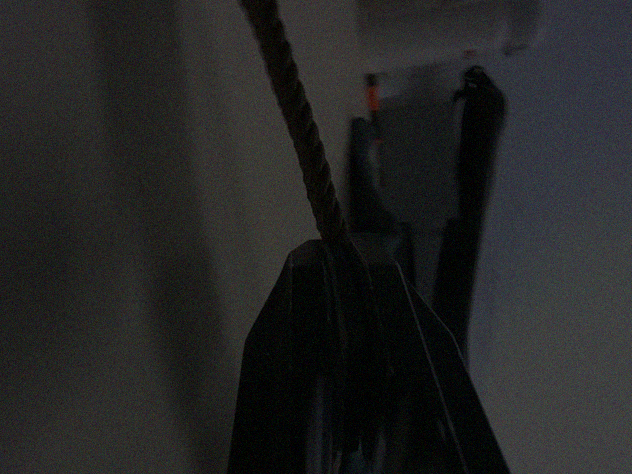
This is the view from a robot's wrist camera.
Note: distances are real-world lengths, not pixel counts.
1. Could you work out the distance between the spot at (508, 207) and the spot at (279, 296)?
approximately 83.8 cm
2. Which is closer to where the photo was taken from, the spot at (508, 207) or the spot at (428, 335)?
the spot at (428, 335)
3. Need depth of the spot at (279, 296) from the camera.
approximately 6.8 cm
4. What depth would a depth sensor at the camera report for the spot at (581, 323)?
approximately 83.8 cm
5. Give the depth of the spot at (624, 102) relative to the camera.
approximately 76.0 cm
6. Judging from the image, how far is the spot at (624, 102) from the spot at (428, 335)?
approximately 95.9 cm
